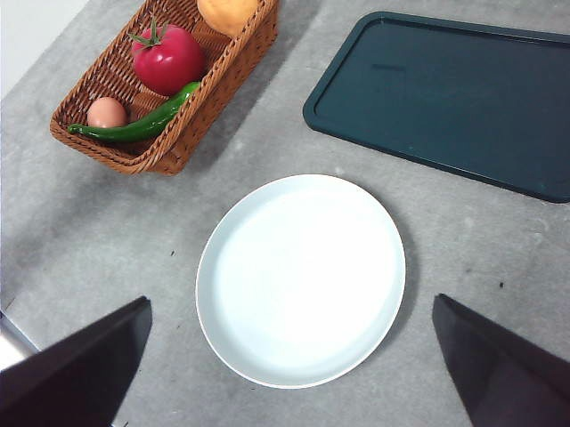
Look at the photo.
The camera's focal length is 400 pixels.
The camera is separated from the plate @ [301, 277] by 34.9 cm.
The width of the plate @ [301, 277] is 18.4 cm.
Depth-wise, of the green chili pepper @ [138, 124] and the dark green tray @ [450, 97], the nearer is the dark green tray.
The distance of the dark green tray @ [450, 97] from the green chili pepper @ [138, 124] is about 33.5 cm.
